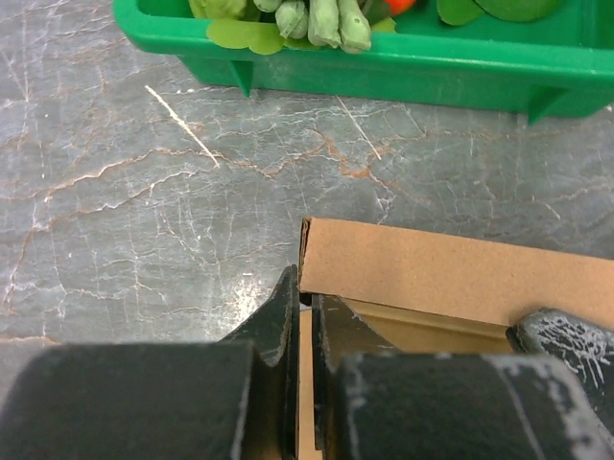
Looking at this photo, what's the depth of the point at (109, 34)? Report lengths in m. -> 0.229 m
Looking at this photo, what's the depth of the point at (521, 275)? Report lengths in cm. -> 10.9 cm
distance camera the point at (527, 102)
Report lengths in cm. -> 18.5 cm
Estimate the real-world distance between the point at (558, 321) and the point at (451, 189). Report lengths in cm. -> 11.0 cm
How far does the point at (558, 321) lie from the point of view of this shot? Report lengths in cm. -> 9.9 cm
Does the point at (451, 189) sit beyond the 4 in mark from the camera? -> yep
